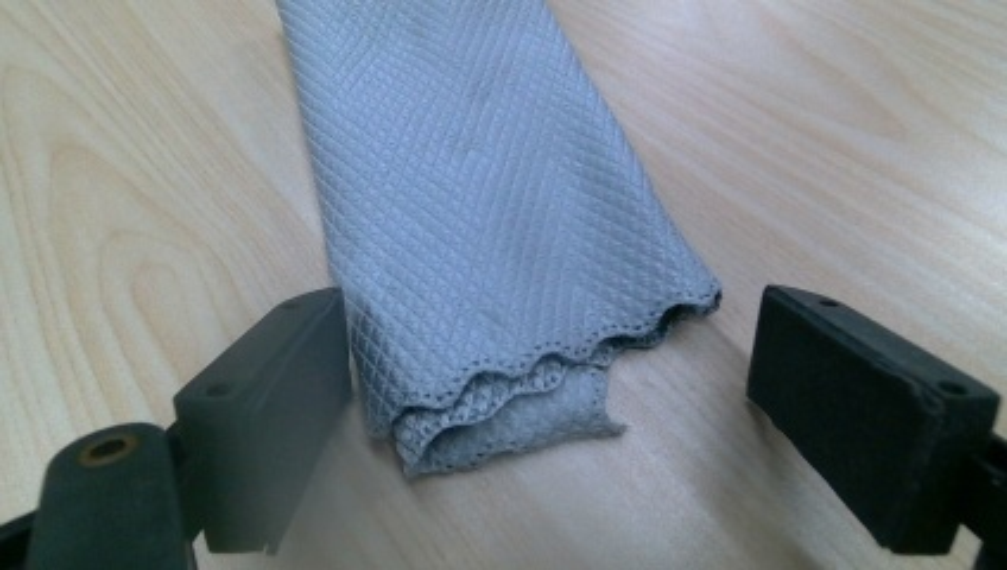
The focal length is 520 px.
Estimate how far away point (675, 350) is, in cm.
10.6
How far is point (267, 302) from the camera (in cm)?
11.2
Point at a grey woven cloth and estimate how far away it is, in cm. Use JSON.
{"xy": [518, 267], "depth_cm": 10.6}
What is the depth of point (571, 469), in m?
0.095
